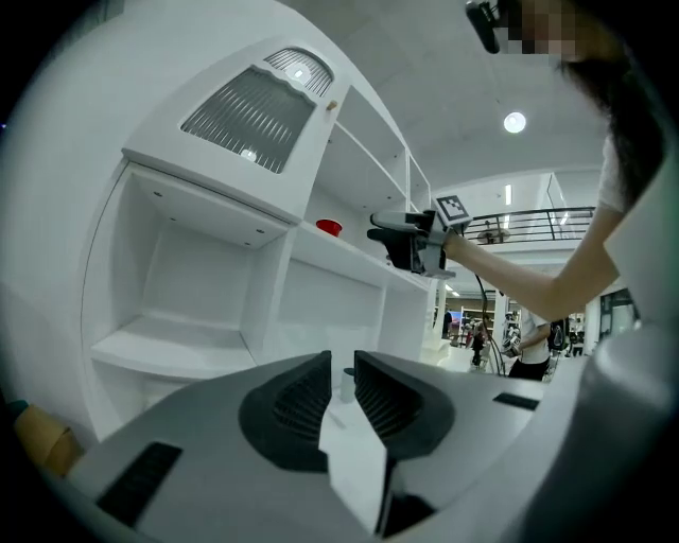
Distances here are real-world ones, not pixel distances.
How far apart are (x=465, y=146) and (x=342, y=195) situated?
546.9 centimetres

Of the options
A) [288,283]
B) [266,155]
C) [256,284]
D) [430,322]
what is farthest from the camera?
[430,322]

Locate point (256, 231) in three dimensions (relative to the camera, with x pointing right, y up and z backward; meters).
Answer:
(-0.156, 0.074, -0.273)

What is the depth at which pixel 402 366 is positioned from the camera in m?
0.080

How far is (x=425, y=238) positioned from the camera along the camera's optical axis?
0.929 feet

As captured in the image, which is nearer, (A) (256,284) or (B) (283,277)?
(B) (283,277)

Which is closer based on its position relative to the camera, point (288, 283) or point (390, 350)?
point (288, 283)

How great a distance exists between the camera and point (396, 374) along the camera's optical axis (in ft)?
0.228

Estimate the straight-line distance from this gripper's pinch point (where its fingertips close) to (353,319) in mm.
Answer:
622

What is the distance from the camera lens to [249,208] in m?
0.210

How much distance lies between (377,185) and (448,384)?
0.613 m

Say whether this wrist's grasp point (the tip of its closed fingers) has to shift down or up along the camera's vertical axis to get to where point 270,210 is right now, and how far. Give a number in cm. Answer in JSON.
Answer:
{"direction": "up", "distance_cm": 14.7}

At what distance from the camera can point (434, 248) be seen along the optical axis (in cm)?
27.1

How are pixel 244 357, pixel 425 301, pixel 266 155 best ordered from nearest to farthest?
pixel 266 155 < pixel 244 357 < pixel 425 301

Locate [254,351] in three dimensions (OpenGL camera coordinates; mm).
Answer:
(-152, -142, -247)

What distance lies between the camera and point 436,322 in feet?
5.351

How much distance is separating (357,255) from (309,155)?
0.236 meters

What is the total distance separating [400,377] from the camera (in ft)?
0.218

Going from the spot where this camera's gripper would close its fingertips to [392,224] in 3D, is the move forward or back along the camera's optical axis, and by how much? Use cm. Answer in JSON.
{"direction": "forward", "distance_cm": 17.5}

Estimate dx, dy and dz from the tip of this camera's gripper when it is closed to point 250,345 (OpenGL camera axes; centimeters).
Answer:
(-17.9, -8.8, -15.8)

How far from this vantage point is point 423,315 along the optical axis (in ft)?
2.295

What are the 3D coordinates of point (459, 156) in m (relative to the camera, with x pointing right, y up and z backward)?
(3.467, 3.342, -3.399)

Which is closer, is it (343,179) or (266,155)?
(266,155)

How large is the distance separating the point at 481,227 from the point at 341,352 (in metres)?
5.051

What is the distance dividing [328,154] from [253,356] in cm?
56.3

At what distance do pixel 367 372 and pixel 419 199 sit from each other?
3.239 ft

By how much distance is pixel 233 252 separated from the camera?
38.2 centimetres
